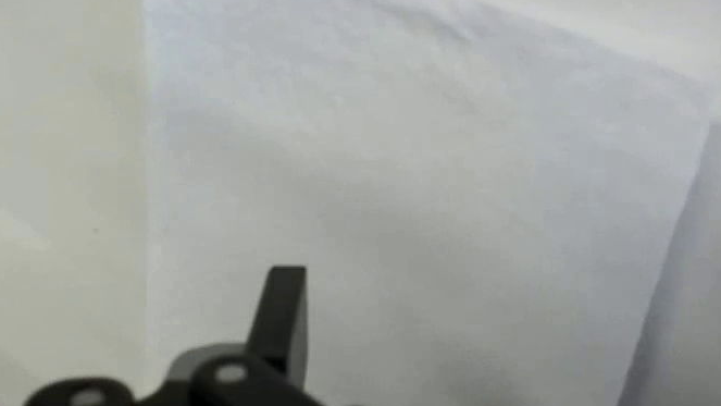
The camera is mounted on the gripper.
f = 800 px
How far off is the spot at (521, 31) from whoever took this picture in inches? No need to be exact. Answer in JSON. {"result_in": 8}
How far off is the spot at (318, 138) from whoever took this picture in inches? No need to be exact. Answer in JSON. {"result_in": 10}
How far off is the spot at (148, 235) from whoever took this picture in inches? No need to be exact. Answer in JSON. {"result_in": 12}
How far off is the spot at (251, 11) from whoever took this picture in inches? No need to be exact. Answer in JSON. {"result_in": 10}
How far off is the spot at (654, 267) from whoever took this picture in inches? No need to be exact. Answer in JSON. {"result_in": 8}
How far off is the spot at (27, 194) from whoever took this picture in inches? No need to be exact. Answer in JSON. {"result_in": 13}
